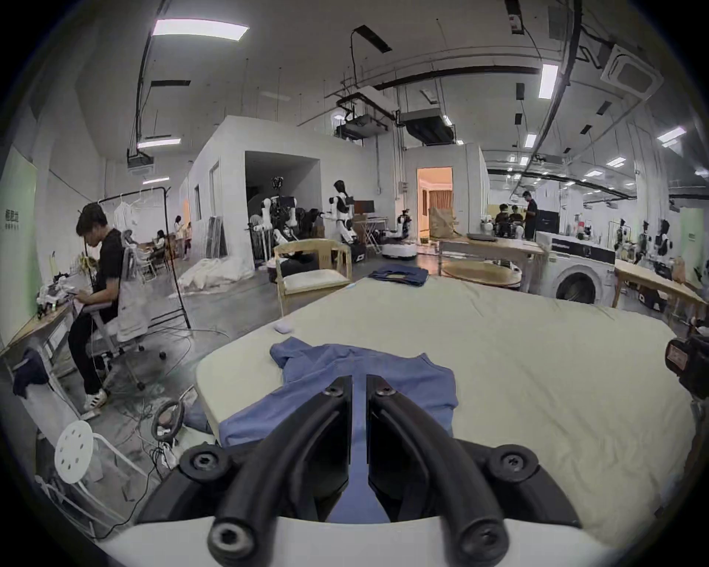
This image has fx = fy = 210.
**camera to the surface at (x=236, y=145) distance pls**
around 293.6 cm

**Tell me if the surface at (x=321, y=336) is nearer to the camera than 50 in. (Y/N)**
Y

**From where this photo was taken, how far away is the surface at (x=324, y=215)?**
around 376.8 cm

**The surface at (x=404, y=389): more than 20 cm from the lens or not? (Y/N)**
Y

